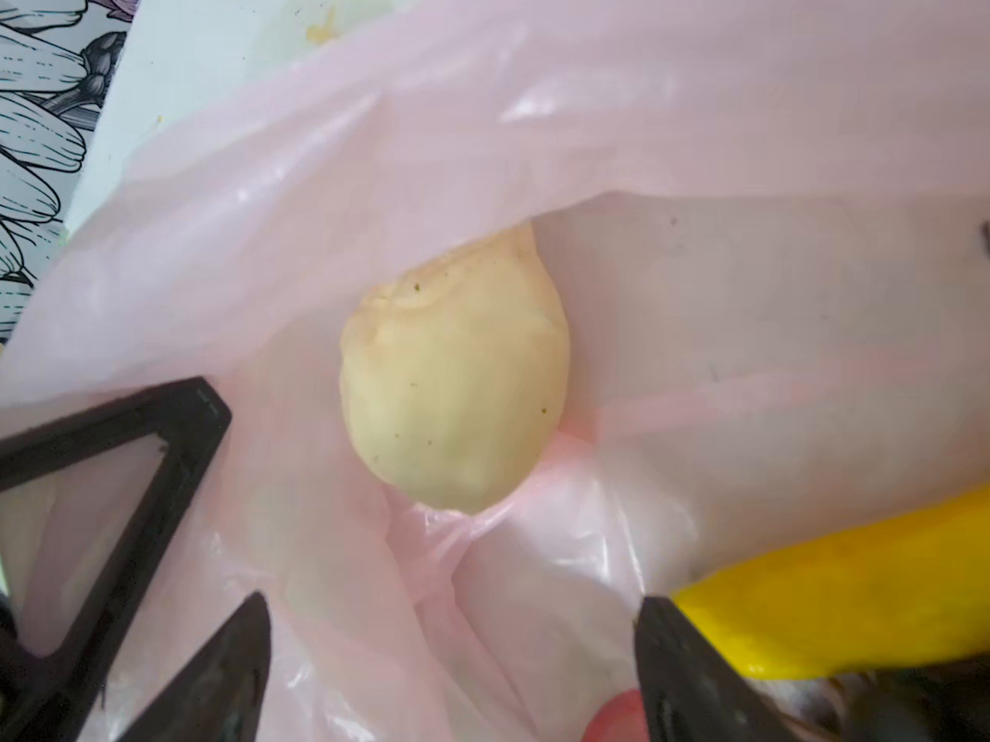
Relative to the gripper, the banana at x=974, y=545 is on the right.
The axial distance from the jaws to the banana at x=974, y=545 is 13 mm.
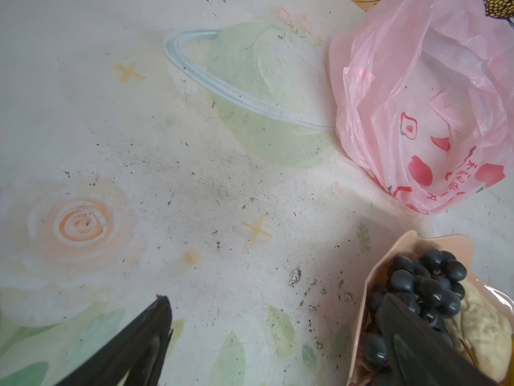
Relative to the gripper, the grapes at x=424, y=284 is on the right.
The axial distance from the jaws to the grapes at x=424, y=284 is 76 mm.
